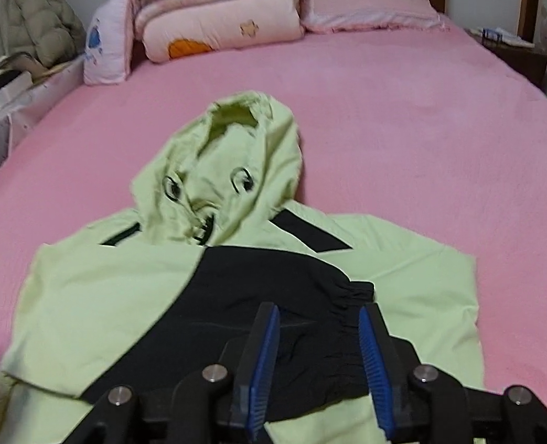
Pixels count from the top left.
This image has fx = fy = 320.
Which object, the black sleeve cuff near <349, 292> or the spot at pixel <44, 166>, has more distance to the camera?
Answer: the spot at pixel <44, 166>
what is distance of the spot at pixel <517, 322> to the camera
Answer: 22.9 centimeters
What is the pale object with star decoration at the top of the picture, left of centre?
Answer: A pillow or cushion
Of the spot at pixel <304, 365> and the spot at pixel <350, 215>, is the latter farther from the camera?
Answer: yes
How far is the black sleeve cuff near <349, 292> located from the spot at pixel <251, 423>?
Answer: 22.6 centimeters
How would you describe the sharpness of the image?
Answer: Somewhat soft and slightly grainy
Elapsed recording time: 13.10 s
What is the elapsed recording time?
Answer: The elapsed recording time is 13.10 s.
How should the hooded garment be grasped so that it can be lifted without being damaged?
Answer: Gently, by a fold of fabric
